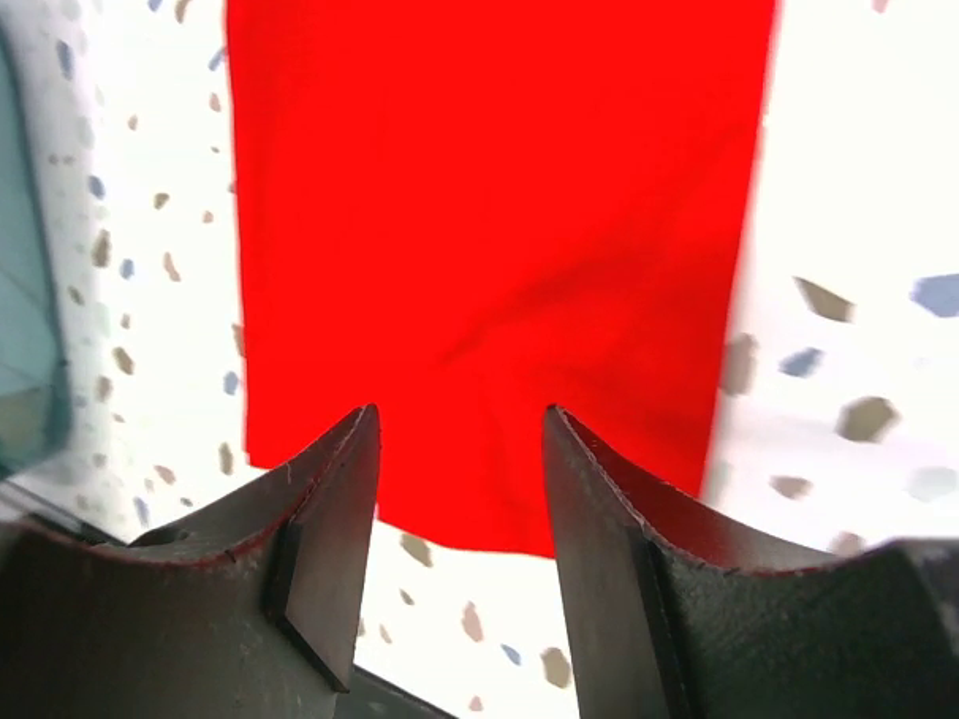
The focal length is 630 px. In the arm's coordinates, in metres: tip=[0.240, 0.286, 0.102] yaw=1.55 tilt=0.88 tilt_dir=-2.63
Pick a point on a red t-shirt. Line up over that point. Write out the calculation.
Red t-shirt: at (492, 155)
Going straight down, the gripper lands at: (589, 368)
Error right in the image ≈ -0.037 m
Error up in the image ≈ 0.075 m
Image right, in the arm's axes = (cos(yaw), sin(yaw)) = (cos(1.55), sin(1.55)) = (0.021, 1.000)
Image up, in the arm's axes = (-sin(yaw), cos(yaw)) = (-1.000, 0.021)
Move = error right × image right + error up × image up = -0.037 × (0.021, 1.000) + 0.075 × (-1.000, 0.021) = (-0.076, -0.035) m
Target = tip + move = (0.240, 0.286) + (-0.076, -0.035) = (0.164, 0.251) m
Distance to move = √((-0.076)² + (-0.035)²) = 0.084 m
Lined up before the move (within 0.02 m)? 0.084 ≥ 0.02, so no
